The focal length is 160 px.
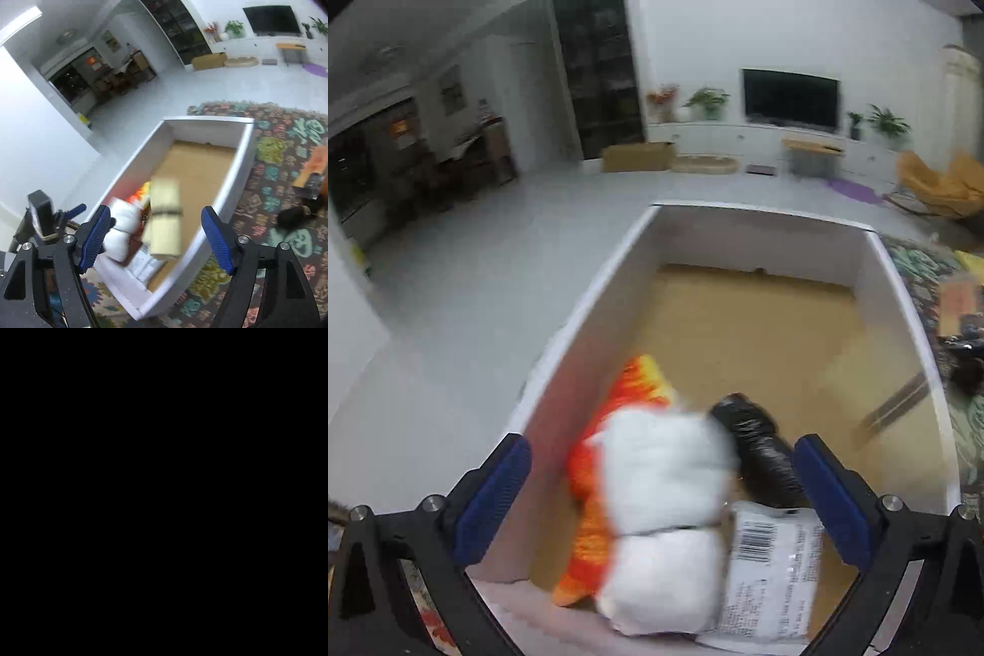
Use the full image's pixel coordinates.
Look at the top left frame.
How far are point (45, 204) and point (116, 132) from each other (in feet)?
7.574

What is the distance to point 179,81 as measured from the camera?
260.3 centimetres

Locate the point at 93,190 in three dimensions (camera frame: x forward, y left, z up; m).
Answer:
(1.584, 0.777, -0.296)

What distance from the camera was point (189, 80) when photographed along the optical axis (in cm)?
242.7

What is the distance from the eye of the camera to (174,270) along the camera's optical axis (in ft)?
0.690

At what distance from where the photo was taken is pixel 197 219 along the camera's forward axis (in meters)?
0.352

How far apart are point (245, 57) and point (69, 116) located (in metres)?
3.444

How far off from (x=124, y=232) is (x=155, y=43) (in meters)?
4.432

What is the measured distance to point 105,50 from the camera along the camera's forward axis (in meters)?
3.658

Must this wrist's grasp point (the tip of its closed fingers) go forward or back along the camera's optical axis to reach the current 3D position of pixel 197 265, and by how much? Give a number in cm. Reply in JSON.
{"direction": "forward", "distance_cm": 14.0}

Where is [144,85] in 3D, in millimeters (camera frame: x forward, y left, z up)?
(3613, 468, 2028)

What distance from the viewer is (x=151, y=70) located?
3.524m

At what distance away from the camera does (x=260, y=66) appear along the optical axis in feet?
5.739

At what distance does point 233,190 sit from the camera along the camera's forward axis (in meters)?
0.310

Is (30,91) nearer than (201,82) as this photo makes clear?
Yes

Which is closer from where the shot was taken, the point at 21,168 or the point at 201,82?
the point at 21,168

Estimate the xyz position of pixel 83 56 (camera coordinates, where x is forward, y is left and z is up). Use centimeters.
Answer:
(353.1, 244.7, 342.8)

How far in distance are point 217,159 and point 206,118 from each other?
0.400 feet

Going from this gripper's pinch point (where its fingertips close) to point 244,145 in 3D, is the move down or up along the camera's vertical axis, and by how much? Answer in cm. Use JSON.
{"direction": "up", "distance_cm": 8.0}

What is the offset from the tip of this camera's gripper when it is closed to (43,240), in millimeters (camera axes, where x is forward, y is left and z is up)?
(31, 171, -73)

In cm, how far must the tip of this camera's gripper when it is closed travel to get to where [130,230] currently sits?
25.6

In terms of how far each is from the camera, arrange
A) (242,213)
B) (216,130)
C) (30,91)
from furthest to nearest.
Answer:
(30,91), (216,130), (242,213)

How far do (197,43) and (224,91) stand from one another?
1578 millimetres

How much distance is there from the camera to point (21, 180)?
4.395 feet

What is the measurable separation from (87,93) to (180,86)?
10.994 ft

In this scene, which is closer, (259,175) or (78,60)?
(259,175)

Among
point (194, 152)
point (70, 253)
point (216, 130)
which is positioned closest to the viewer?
point (70, 253)
